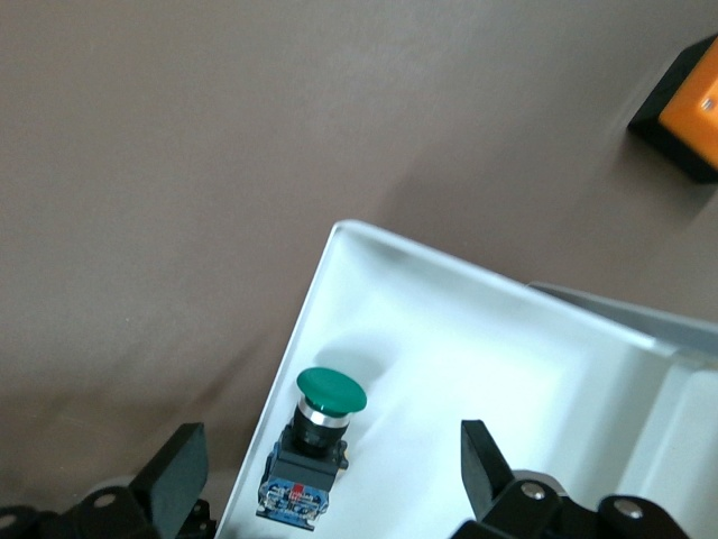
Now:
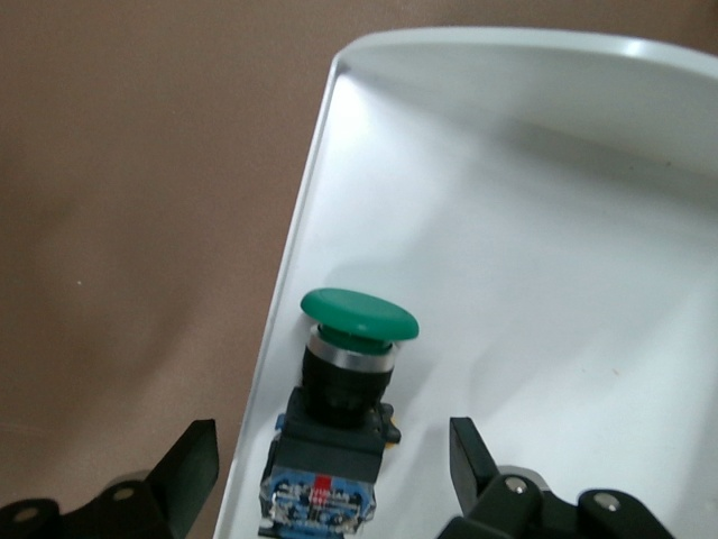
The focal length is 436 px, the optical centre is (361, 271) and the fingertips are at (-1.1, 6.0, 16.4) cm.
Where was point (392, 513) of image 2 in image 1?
[338, 509]
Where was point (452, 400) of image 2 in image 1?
[386, 438]
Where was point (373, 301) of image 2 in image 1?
[341, 381]
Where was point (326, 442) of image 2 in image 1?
[302, 465]
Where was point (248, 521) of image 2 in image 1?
[249, 506]
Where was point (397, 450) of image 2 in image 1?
[345, 473]
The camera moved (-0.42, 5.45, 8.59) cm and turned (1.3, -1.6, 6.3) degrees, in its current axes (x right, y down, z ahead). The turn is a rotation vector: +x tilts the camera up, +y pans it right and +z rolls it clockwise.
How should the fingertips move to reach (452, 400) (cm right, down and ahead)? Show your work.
In image 1: (386, 438)
Lens distortion: small
With the camera's turn undone = (386, 438) rotated by (-1.3, 1.6, -6.3) degrees = (417, 445)
Disparity in y = 445 − 400 = 45 px
Pixels from centre = 445 − 271 = 174 px
Depth = (focal length × move down − pixels from centre × move ahead) ÷ disparity = (436 × 5.45 − 174 × 8.59) ÷ 45 = (2376.2 − 1494.66) ÷ 45 = 881.54 ÷ 45 = 19.6 cm
Right of the camera = (x − centre x) × depth ÷ focal length = (452 − 361) × 19.6 ÷ 436 = 4.1 cm
Down from the camera = (y − centre y) × depth ÷ focal length = (400 − 271) × 19.6 ÷ 436 = 5.8 cm
From the fingertips = (right, down, depth) − fingertips = (4.1, 5.8, 19.6) − (-1.1, 6.0, 16.4) = (5.2, -0.2, 3.2) cm
Between the fingers? no
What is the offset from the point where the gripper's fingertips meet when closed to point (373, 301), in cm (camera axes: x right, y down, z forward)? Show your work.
In image 1: (341, 381)
Lens distortion: small
With the camera's turn undone = (341, 381) rotated by (-1.3, 1.6, -6.3) degrees = (366, 392)
Disparity in y = 392 − 301 = 91 px
Pixels from centre = 392 − 271 = 121 px
Depth = (focal length × move down − pixels from centre × move ahead) ÷ disparity = (436 × 5.45 − 121 × 8.59) ÷ 91 = (2376.2 − 1039.39) ÷ 91 = 1336.81 ÷ 91 = 14.7 cm
Right of the camera = (x − centre x) × depth ÷ focal length = (373 − 361) × 14.7 ÷ 436 = 0.4 cm
Down from the camera = (y − centre y) × depth ÷ focal length = (301 − 271) × 14.7 ÷ 436 = 1.0 cm
From the fingertips = (right, down, depth) − fingertips = (0.4, 1.0, 14.7) − (-1.1, 6.0, 16.4) = (1.5, -5.0, -1.7) cm
Between the fingers? no
